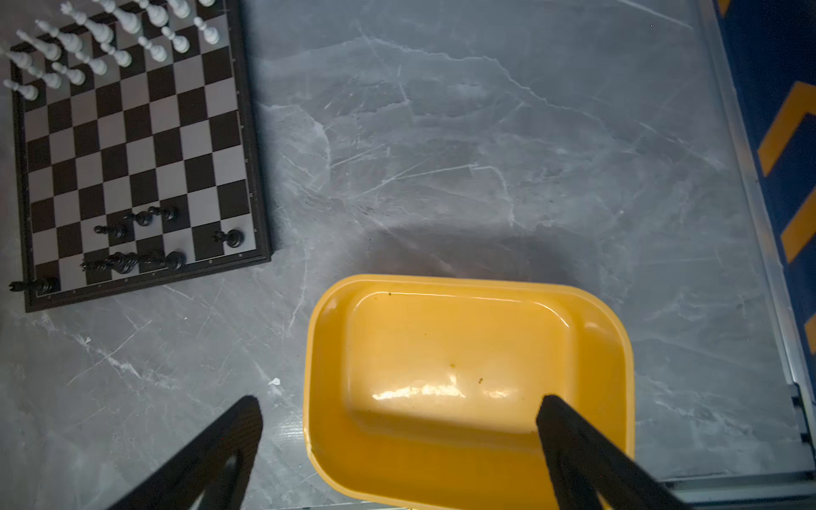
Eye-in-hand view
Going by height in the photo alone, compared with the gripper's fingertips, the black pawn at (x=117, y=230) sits higher.
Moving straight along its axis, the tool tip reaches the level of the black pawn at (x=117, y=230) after 9.1 inches.
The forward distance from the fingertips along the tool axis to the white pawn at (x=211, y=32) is 12.5 inches.
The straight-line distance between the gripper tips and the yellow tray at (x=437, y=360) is 7.8 inches.
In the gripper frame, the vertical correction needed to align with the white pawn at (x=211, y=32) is 5.6 inches up.
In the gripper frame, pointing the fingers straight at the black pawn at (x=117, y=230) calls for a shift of 12.1 inches left and 1.6 inches down.
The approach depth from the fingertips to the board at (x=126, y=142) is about 11.3 inches.
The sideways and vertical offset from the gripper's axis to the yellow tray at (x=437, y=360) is 1.6 inches right and 5.2 inches down.
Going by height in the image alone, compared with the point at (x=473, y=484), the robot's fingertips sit higher.
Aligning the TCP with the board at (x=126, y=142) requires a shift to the left.
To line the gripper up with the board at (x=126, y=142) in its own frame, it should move 12.2 inches left and 1.6 inches up.
